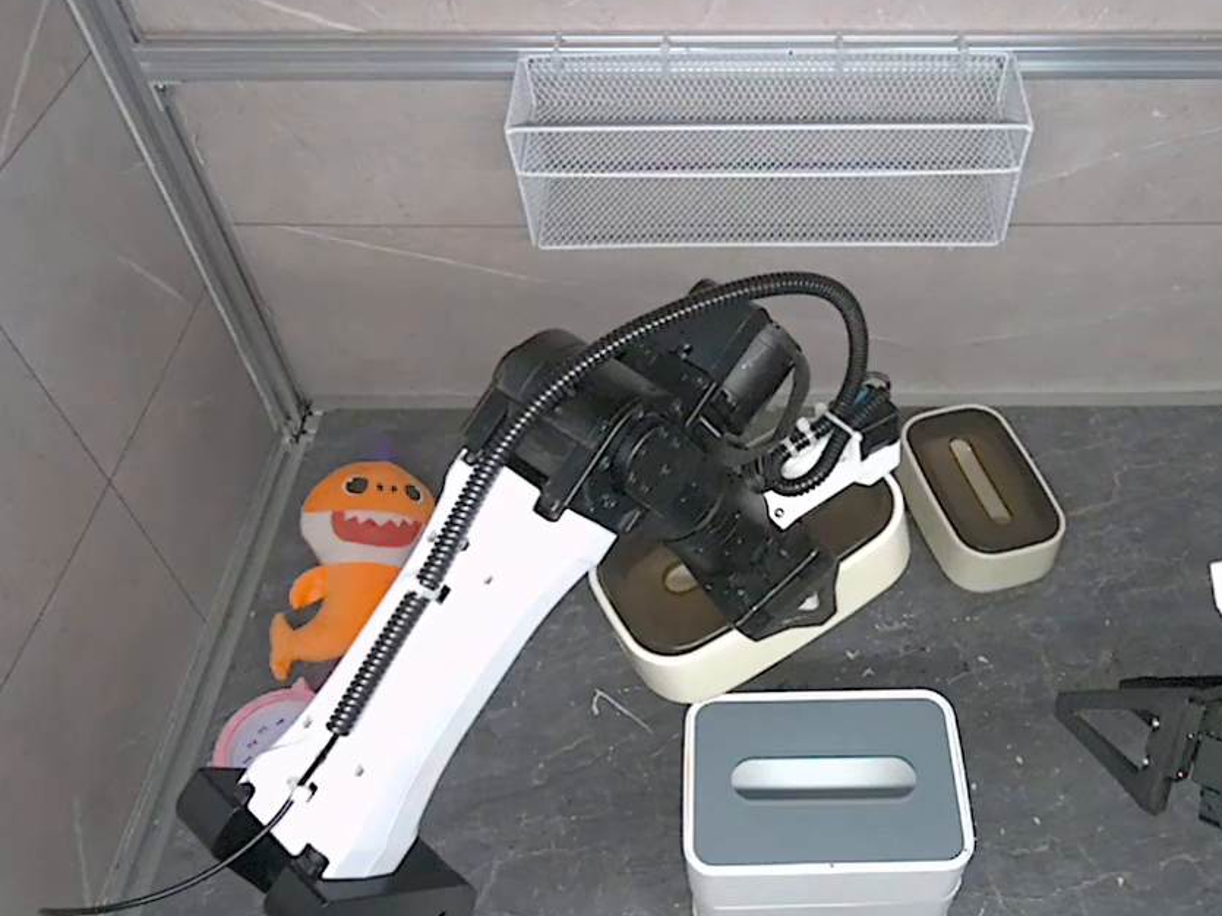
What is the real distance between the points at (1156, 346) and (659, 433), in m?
0.910
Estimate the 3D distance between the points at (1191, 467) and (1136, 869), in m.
0.476
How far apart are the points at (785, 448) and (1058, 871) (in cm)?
52.0
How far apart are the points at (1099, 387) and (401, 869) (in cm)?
100.4
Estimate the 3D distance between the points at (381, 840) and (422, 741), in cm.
4.6
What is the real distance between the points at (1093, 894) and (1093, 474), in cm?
46.7
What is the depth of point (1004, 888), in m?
0.880
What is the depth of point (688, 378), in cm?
49.9
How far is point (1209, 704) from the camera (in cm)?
55.3
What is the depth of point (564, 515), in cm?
43.5
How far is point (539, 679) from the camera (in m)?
1.006
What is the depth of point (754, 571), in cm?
58.3
